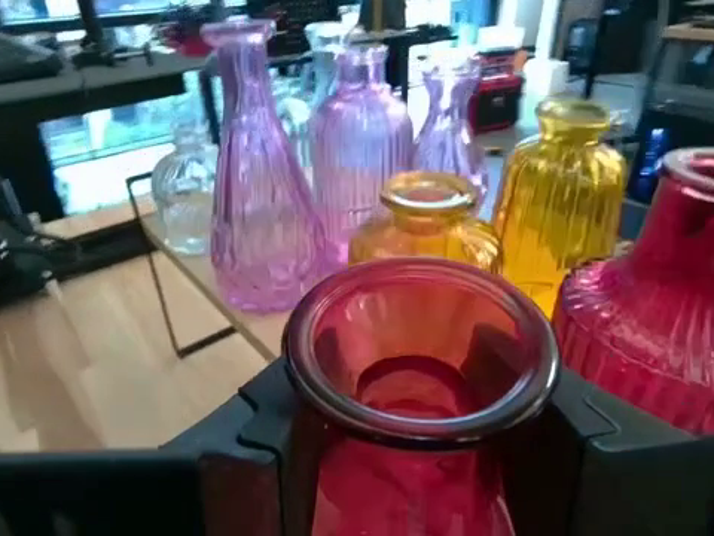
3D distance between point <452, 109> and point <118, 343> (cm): 39.0
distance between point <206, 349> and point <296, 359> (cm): 42.1
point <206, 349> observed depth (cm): 46.9
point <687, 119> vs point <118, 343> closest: point <118, 343>
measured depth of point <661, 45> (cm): 255.8
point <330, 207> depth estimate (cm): 29.0
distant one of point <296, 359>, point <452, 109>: point <452, 109>
